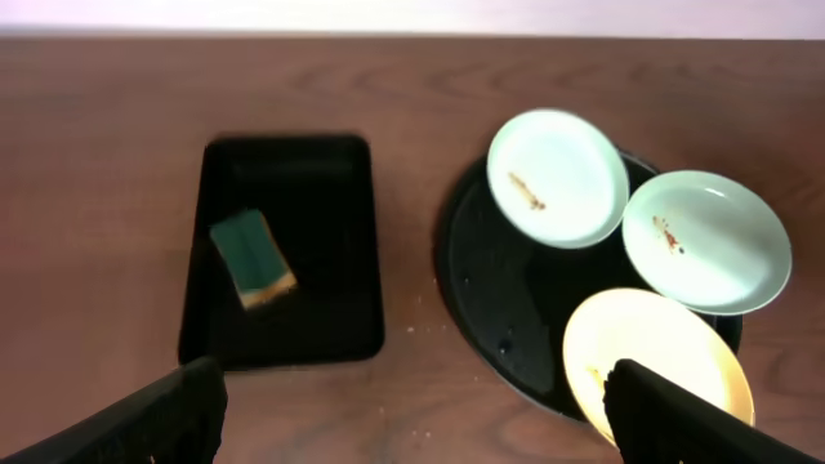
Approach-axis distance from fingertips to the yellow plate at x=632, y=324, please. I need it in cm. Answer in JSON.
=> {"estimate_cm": 30.2}
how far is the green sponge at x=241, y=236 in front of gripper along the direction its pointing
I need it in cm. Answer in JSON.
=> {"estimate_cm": 32.0}
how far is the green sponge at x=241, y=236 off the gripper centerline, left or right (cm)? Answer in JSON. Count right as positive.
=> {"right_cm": -18.2}
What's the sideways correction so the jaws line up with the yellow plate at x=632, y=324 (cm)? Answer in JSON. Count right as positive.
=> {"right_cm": 24.2}
